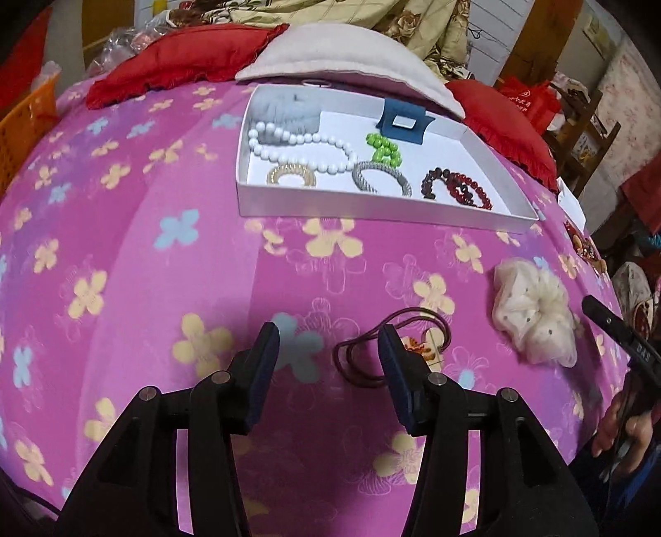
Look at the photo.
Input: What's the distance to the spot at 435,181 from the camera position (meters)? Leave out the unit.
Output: 0.261
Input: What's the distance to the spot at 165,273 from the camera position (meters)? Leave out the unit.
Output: 0.147
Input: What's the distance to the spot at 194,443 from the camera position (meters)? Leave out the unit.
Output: 0.048
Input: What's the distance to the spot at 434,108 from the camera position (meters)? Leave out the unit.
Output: 0.401
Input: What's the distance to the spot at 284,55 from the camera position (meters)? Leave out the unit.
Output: 0.305
